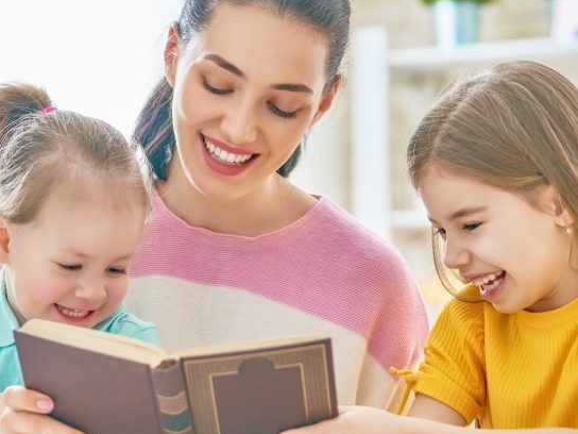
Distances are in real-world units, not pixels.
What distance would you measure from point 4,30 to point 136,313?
123cm

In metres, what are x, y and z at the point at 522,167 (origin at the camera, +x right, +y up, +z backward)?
(0.30, 0.06, -1.51)

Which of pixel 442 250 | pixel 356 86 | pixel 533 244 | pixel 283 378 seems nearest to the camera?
pixel 283 378

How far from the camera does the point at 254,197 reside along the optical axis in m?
1.94

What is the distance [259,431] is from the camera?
1.19 metres

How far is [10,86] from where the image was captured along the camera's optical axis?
1716mm

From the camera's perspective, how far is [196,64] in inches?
66.2

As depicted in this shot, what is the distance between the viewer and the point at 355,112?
14.1ft

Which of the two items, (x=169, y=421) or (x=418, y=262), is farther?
(x=418, y=262)

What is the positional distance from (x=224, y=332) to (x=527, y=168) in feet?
1.92

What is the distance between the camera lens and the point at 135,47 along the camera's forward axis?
10.7ft

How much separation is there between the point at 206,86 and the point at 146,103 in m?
0.33

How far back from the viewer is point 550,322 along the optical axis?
1538 mm

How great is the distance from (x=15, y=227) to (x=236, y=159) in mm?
349

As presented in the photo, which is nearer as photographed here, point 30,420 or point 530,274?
point 30,420

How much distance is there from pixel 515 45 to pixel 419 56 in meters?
0.35

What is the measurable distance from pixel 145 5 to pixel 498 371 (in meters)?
2.03

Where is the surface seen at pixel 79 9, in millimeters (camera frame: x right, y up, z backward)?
(-559, 553, -3054)

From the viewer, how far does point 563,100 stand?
5.12 ft

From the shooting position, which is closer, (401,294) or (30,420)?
(30,420)

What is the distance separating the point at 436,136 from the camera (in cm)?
156

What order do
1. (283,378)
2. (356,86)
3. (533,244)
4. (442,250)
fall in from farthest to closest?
(356,86) > (442,250) > (533,244) > (283,378)

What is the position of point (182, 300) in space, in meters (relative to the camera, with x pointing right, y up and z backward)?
(-0.17, -0.13, -1.84)
